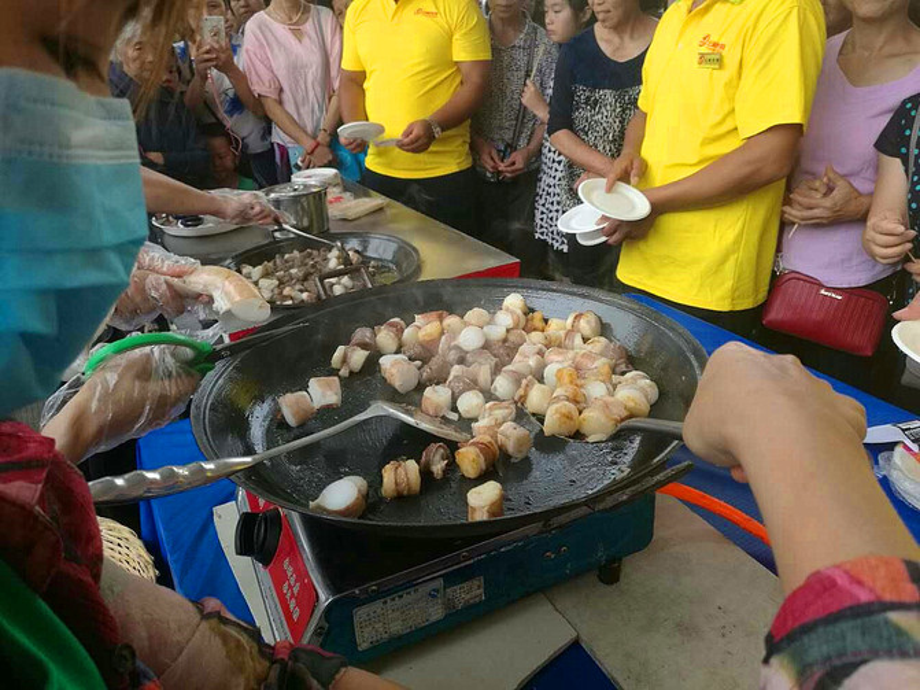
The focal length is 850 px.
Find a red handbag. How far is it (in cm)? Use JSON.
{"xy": [827, 313], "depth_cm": 128.4}
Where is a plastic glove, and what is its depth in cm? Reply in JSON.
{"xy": [119, 401], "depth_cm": 78.3}
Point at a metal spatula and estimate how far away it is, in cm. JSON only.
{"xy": [232, 467], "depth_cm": 69.5}
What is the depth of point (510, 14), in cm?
192.4
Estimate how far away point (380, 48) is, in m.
1.803
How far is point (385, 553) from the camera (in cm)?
71.2
